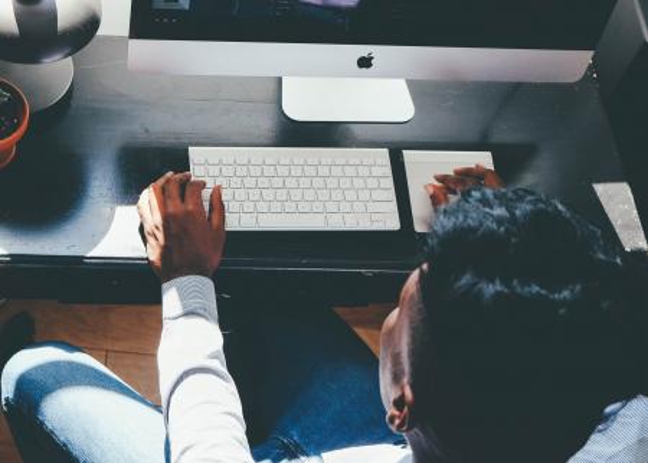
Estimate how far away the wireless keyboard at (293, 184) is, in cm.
124.9
